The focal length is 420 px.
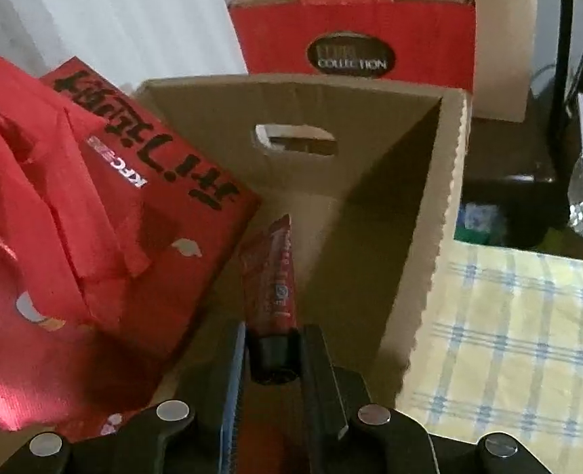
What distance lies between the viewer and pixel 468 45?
42.5cm

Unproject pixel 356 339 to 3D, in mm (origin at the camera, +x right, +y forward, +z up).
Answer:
(41, 253, -64)

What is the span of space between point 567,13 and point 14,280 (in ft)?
2.706

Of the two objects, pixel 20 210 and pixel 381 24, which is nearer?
pixel 20 210

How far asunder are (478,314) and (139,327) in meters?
0.203

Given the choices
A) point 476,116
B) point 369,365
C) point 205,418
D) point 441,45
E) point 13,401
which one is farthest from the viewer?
point 476,116

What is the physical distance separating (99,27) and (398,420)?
329 millimetres

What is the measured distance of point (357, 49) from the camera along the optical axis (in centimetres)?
48.4

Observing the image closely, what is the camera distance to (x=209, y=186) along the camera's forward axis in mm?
222

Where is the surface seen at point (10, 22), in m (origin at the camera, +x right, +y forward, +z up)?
(-0.209, 0.229, 0.160)

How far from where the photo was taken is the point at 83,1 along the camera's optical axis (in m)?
0.251

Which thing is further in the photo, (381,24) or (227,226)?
(381,24)

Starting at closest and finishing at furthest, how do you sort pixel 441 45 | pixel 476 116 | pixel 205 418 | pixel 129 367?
pixel 205 418
pixel 129 367
pixel 441 45
pixel 476 116

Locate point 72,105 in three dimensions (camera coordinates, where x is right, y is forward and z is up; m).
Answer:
(-0.099, 0.164, 0.059)

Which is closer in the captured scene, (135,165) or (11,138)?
(11,138)

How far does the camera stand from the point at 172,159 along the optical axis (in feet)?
0.707

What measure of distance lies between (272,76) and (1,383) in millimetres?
234

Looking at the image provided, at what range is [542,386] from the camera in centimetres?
21.0

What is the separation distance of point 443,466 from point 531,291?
22.2cm

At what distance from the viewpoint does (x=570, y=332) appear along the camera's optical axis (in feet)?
0.732

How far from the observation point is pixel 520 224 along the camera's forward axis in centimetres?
60.3

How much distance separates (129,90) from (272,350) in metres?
0.280

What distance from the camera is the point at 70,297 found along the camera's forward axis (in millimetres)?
158
